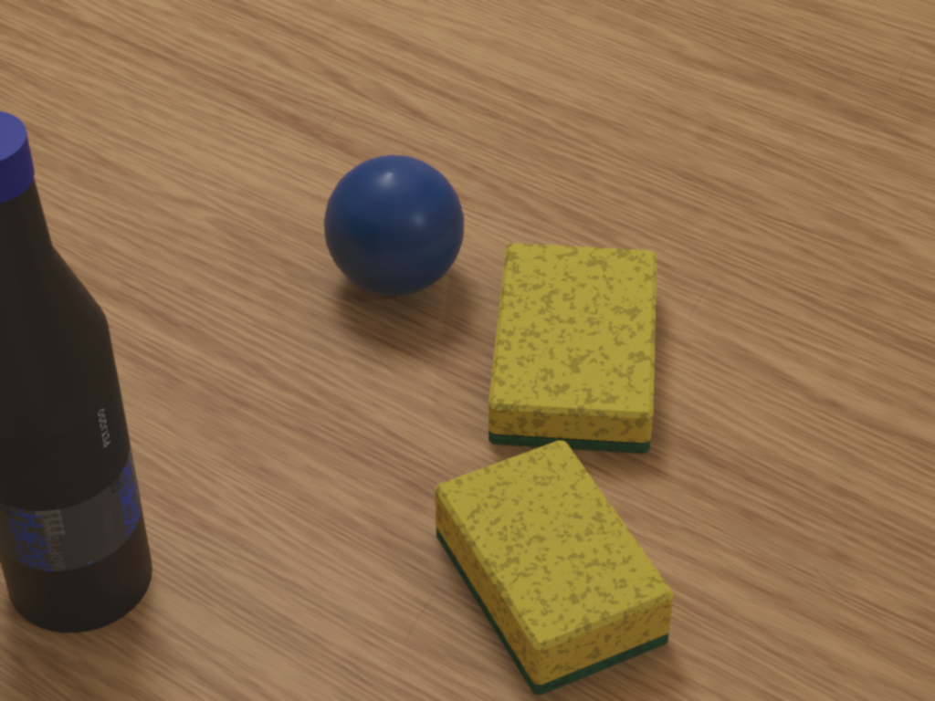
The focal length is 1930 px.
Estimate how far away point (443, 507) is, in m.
0.796
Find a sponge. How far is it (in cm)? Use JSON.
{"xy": [552, 567], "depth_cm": 76.7}
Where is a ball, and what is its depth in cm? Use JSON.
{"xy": [393, 224], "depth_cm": 88.2}
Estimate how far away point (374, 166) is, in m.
0.896
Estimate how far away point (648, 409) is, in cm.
83.9
